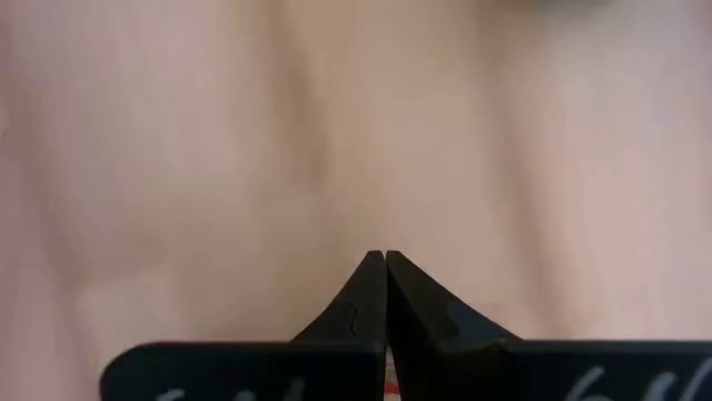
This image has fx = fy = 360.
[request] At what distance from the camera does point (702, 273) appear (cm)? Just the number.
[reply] 27.9
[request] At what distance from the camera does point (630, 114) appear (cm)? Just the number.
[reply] 25.4
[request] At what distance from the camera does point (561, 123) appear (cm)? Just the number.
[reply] 23.8
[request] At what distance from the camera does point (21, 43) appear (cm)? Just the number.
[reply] 15.8
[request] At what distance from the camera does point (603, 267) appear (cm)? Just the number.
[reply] 25.1
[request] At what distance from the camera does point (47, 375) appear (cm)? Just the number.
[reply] 16.2
